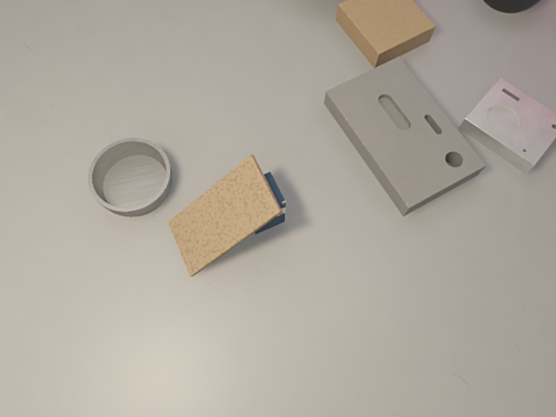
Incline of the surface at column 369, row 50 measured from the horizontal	89 degrees
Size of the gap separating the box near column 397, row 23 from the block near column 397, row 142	0.6 inches
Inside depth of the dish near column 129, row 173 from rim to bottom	1.1 inches
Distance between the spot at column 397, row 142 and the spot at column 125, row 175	13.8 inches
